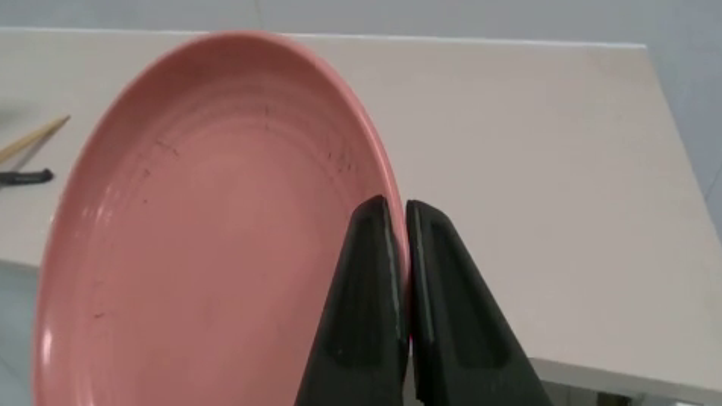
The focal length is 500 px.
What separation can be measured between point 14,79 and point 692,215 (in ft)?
3.377

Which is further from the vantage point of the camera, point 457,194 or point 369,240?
point 457,194

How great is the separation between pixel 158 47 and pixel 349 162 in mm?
880

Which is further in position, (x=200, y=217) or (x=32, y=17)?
(x=32, y=17)

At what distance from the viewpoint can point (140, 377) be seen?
0.605ft

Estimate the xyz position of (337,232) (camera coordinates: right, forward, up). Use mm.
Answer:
(-7, 149, -9)

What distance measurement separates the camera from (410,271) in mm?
109

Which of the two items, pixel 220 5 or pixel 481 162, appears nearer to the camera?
pixel 481 162

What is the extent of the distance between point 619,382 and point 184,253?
1.055 ft

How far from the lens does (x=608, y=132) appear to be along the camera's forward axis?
60.2 centimetres

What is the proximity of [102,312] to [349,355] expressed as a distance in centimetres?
15.5

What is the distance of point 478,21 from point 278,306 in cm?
74.6

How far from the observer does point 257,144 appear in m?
0.174

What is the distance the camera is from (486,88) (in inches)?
27.86

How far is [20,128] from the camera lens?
717 millimetres

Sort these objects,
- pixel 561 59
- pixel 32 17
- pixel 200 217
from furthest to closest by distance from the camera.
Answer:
pixel 32 17 > pixel 561 59 > pixel 200 217

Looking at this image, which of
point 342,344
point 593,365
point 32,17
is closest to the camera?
point 342,344

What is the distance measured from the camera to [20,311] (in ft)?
1.789

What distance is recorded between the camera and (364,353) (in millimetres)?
84

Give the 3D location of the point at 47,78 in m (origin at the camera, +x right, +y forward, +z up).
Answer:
(-0.539, 0.858, 0.215)

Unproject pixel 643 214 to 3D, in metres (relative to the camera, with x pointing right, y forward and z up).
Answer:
(0.287, 0.503, -0.011)

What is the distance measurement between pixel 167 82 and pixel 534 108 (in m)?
0.567

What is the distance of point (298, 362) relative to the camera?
148 mm
